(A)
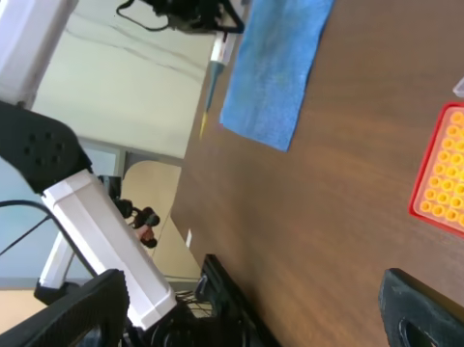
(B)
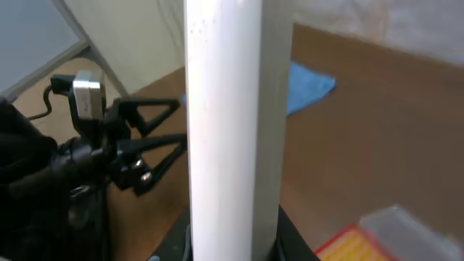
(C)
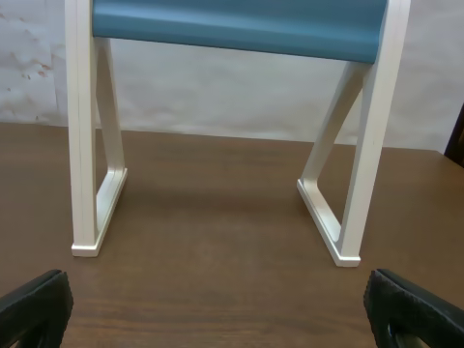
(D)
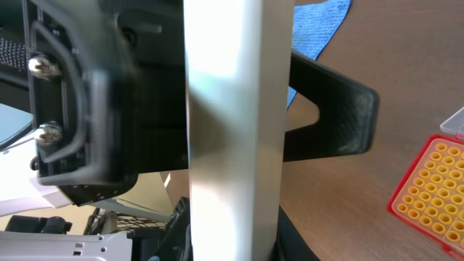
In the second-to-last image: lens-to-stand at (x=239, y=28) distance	27.7 cm.
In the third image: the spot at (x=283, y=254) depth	36.5 cm.
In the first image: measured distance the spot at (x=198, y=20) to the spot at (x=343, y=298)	41.8 cm.
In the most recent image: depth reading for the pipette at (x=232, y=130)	5.7 cm.
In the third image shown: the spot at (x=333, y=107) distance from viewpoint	39.4 cm.
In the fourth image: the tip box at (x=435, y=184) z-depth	20.3 cm.
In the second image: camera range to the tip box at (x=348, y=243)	25.5 cm.
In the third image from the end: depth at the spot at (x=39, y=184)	27.7 cm.
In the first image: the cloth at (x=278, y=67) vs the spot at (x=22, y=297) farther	The spot at (x=22, y=297).
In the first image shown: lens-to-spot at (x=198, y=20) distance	46.6 cm.
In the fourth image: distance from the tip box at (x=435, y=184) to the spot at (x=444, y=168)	1.6 cm.
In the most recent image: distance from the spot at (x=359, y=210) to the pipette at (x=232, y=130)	29.9 cm.
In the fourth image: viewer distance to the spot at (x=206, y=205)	6.4 cm.
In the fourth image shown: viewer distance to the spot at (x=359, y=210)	29.1 cm.
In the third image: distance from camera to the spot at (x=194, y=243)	36.1 cm.
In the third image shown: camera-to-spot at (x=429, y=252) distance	40.1 cm.
